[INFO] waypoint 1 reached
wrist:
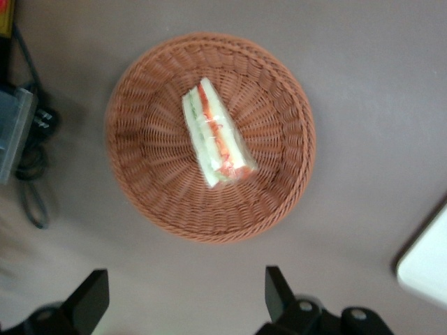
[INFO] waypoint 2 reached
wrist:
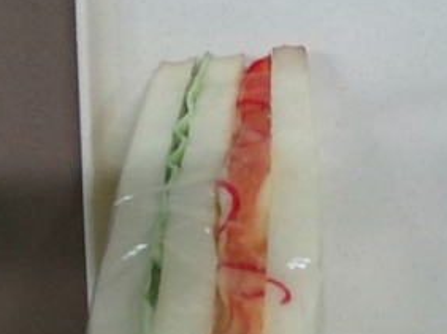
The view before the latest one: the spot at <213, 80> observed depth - 381mm
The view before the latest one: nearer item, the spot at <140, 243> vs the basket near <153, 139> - the basket near <153, 139>
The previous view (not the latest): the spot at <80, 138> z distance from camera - 446mm
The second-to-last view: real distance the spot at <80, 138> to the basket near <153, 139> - 135mm
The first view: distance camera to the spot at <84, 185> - 470mm
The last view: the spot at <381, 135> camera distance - 208mm
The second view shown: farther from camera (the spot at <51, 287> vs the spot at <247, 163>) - the spot at <51, 287>
